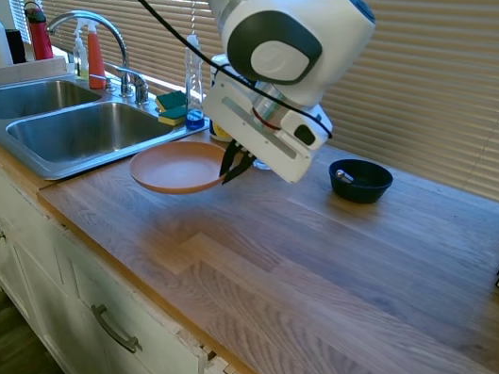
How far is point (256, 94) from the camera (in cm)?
52.2
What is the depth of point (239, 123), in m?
0.575
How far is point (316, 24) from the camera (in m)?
0.412
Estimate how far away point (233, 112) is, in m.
0.570
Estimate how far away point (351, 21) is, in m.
0.412
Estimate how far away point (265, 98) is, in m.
0.506
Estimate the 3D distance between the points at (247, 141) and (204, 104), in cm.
9.1
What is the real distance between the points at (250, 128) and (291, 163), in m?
0.081
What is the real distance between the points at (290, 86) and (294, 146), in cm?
9.8
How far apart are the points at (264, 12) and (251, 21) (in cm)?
1.6
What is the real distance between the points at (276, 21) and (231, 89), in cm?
16.7
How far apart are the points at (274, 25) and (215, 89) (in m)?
0.184
